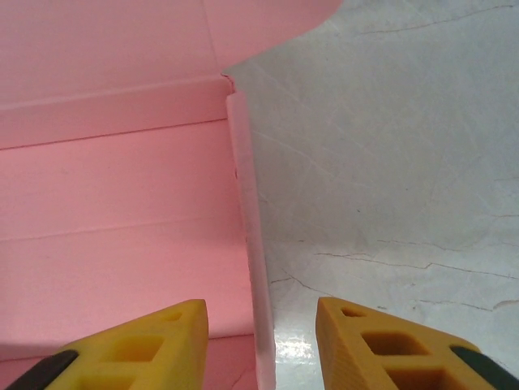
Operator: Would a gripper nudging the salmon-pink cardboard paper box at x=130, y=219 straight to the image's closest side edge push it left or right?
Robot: Left
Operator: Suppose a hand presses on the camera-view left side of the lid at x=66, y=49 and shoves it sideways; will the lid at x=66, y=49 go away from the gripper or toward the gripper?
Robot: Toward the gripper
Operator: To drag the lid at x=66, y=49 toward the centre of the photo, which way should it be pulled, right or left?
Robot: Right
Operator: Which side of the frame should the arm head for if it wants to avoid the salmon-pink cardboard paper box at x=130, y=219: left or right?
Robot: Right
